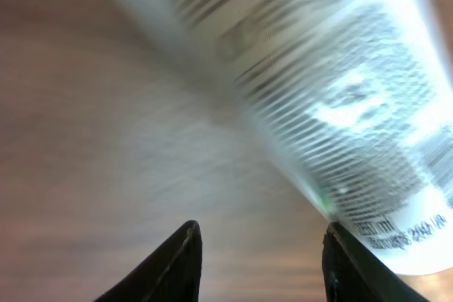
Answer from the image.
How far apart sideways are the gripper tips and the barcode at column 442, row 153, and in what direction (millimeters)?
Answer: Right by 63 millimeters.
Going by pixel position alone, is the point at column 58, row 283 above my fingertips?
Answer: No.
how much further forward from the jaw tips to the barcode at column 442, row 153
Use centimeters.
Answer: 2.5 centimeters.
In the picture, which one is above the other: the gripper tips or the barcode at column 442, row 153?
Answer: The barcode at column 442, row 153.
